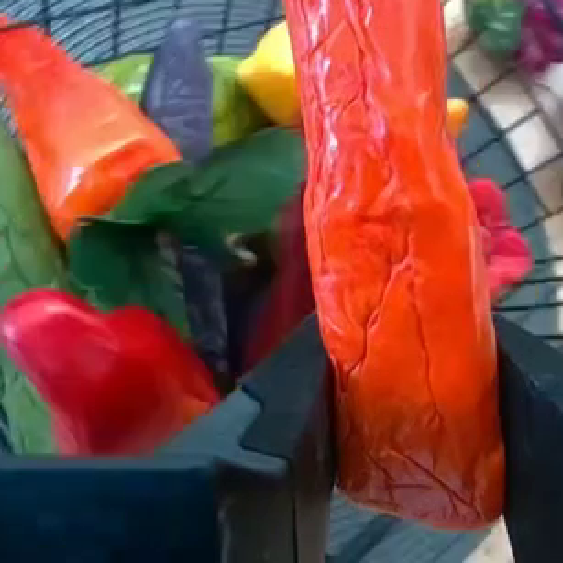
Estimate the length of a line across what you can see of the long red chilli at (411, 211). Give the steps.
Real size ≈ 2.5 cm
Opposite edges: (304, 224), (473, 204)
Apparent size = √((473 − 304)² + (224 − 204)²) = 170 px
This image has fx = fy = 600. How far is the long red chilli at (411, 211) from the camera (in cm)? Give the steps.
Distance from the camera = focal length × real size ÷ apparent size = 600 × 2.5 ÷ 170 = 8.8 cm
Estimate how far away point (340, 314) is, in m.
0.083
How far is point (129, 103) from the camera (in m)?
0.183
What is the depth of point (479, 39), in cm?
43.3
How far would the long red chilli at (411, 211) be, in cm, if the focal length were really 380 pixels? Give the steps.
Distance from the camera = focal length × real size ÷ apparent size = 380 × 2.5 ÷ 170 = 5.6 cm
